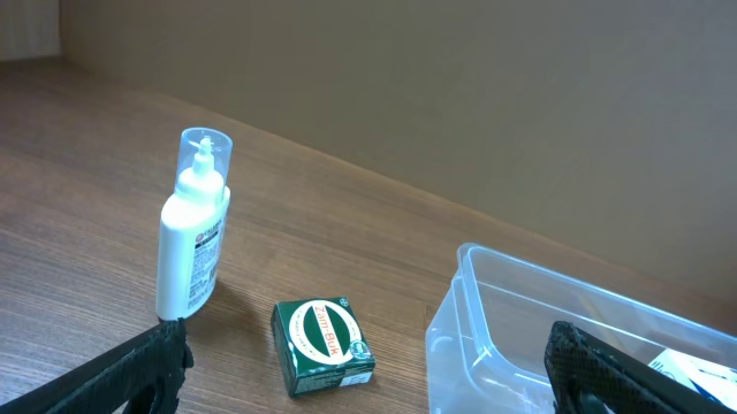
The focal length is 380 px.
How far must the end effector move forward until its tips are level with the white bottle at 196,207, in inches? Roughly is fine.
5 inches
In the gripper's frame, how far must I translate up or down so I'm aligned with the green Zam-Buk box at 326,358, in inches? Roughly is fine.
5 inches down
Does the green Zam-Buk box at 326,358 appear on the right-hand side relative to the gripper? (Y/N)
N
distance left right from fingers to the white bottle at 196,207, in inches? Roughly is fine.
4 inches to the left
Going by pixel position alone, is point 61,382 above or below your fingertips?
below
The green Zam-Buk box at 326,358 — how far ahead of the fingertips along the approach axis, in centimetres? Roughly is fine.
12 centimetres
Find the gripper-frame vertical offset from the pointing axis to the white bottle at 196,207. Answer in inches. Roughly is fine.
1 inch down
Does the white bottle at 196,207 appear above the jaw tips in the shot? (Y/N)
Y
